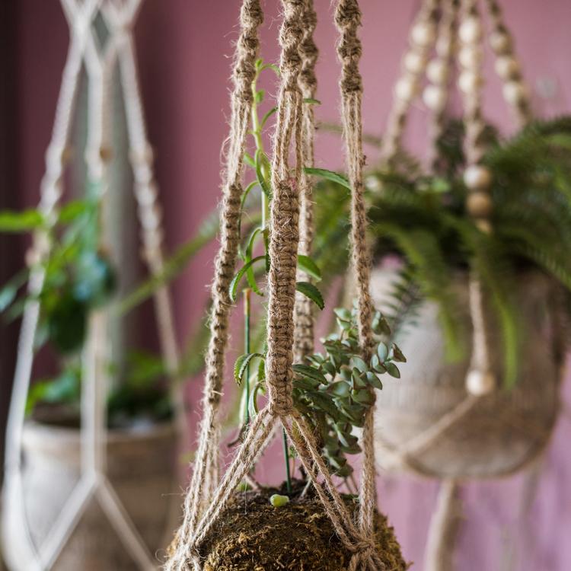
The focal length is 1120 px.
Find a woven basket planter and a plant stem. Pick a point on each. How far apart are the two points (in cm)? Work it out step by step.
Woven basket planter: pixel (444, 390), depth ~ 113.8 cm
Plant stem: pixel (258, 144), depth ~ 71.2 cm
Offset across the image ~ 26.7 cm
Depth offset = 113.8 - 71.2 = 42.6 cm
Total distance = sqrt(offset across the image**2 + depth offset**2) = sqrt(26.7**2 + 42.6**2) = 50.3 cm
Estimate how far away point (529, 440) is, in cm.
115.2
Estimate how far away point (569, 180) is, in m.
1.10
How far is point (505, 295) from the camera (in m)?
1.08
